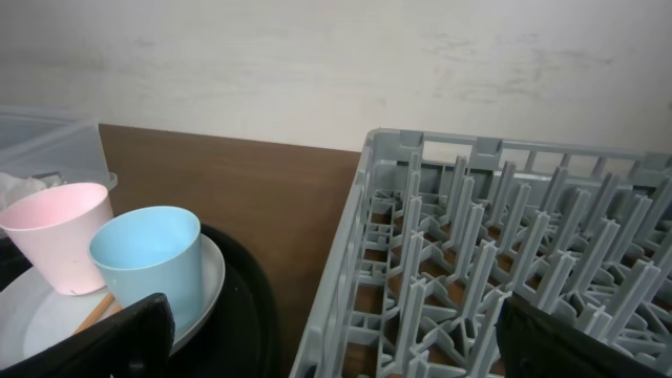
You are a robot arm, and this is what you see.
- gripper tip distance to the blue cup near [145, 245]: 25.2 cm
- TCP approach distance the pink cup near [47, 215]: 19.6 cm
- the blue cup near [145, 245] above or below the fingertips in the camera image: above
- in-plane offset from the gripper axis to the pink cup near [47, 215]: 26.2 cm to the left, then 8.0 cm down
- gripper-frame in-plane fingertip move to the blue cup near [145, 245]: 16.1 cm to the left, then 9.3 cm down
